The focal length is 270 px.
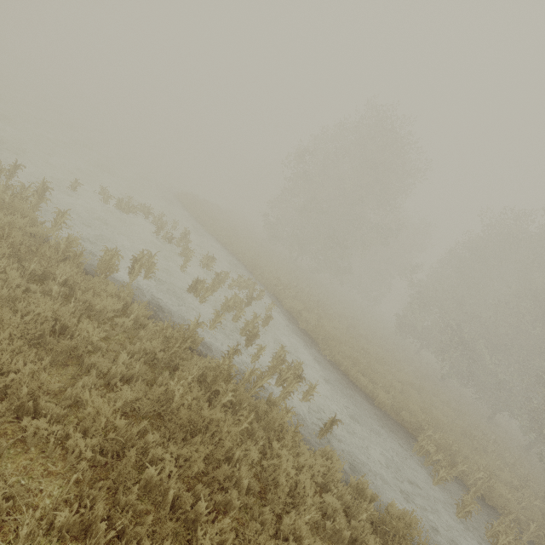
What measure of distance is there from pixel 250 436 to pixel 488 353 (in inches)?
880

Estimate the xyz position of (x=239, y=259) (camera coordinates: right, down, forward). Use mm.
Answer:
(-2286, -920, 19000)

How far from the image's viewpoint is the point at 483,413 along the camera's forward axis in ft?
76.4

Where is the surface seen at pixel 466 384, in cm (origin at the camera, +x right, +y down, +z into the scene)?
(1647, 952, 2317)

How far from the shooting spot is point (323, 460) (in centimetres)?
583

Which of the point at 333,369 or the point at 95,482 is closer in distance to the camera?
the point at 95,482

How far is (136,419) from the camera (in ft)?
13.9

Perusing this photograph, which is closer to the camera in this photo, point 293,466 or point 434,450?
point 293,466

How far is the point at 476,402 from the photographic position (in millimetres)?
24031

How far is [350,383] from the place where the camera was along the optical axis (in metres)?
11.4

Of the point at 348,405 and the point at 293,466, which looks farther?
the point at 348,405

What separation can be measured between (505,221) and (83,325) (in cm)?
3072

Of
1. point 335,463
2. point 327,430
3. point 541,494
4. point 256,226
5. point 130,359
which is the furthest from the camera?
point 256,226

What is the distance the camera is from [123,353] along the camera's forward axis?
15.7 ft

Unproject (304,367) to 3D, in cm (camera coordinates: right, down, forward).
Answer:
(119, 354, 1017)

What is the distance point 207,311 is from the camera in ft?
30.9

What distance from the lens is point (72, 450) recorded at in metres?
3.20

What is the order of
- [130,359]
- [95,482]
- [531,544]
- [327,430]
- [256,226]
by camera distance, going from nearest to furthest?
[95,482], [130,359], [327,430], [531,544], [256,226]

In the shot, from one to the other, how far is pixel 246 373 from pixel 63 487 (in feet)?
11.8

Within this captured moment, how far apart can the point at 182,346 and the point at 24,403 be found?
2.68 meters

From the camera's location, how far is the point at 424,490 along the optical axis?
7.80m
